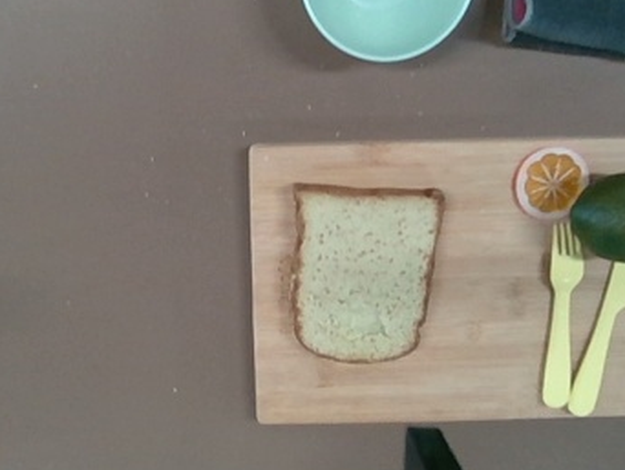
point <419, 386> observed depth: 61.3 centimetres
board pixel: <465, 280>
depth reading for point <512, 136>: 56.5 centimetres
